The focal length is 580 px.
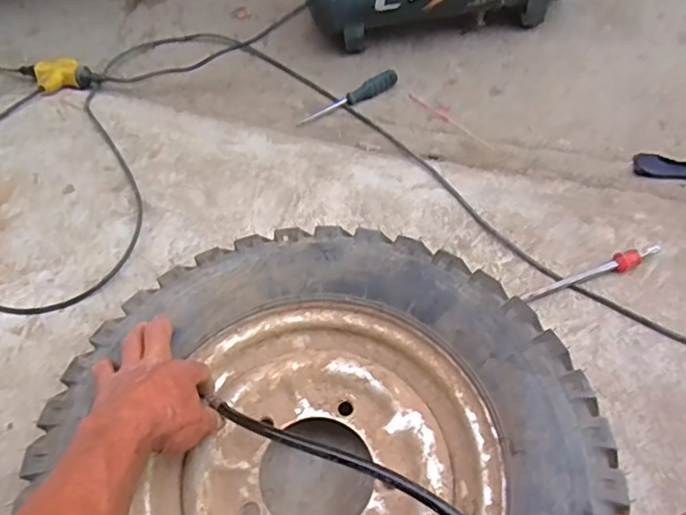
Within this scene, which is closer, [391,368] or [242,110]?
[391,368]

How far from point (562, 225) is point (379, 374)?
0.392 meters

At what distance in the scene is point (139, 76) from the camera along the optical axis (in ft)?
3.584

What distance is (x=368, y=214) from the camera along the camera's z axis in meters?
0.824

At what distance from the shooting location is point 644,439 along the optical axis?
24.81 inches

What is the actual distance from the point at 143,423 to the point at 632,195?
29.87 inches

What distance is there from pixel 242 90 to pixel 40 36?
45.6cm

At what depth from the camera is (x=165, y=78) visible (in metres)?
1.077

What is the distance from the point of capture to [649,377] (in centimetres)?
67.7

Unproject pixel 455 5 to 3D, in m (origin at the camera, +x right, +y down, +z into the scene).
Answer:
(0.182, -0.411, 0.967)

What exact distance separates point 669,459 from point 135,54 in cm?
108.3

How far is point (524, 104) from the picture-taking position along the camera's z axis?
3.213 ft

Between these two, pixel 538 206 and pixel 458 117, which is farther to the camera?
pixel 458 117

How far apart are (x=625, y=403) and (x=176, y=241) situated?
599 millimetres

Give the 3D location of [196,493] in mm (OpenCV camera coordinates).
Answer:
(-134, 217, 522)

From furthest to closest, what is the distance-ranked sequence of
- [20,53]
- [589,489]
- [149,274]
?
1. [20,53]
2. [149,274]
3. [589,489]

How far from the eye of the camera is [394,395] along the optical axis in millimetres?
573

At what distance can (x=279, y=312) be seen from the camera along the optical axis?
24.10 inches

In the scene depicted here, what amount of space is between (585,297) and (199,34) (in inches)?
33.10

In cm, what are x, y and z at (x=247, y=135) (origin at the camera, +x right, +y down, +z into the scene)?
(-15.9, -20.2, 96.4)

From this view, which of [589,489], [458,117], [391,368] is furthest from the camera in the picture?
[458,117]

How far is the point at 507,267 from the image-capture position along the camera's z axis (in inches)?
30.68

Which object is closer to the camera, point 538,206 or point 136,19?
point 538,206
